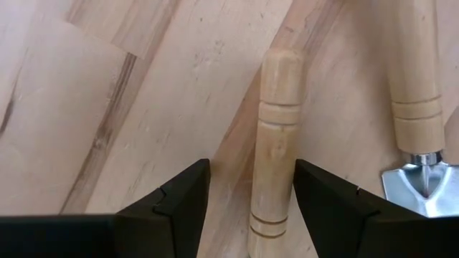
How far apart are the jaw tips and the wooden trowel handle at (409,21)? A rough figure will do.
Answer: about 0.08 m
